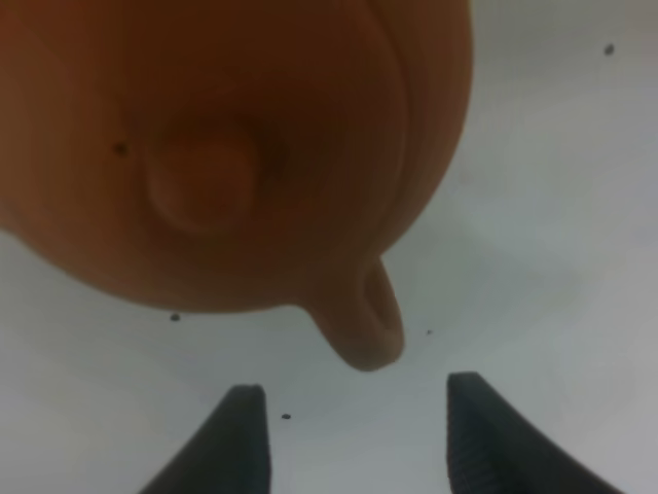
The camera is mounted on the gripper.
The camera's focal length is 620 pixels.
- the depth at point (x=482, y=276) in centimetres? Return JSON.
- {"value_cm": 21.1}
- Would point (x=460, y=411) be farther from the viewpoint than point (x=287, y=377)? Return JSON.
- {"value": false}
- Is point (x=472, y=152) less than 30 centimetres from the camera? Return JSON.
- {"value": true}
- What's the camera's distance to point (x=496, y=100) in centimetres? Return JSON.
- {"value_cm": 16.9}
